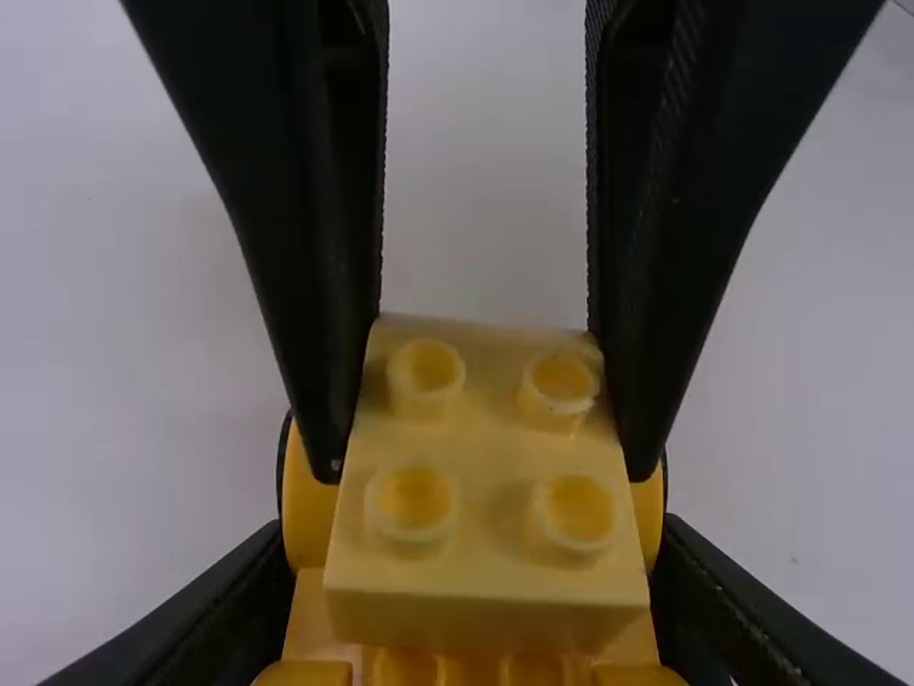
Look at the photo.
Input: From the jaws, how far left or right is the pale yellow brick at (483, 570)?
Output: Right 0.1 centimetres
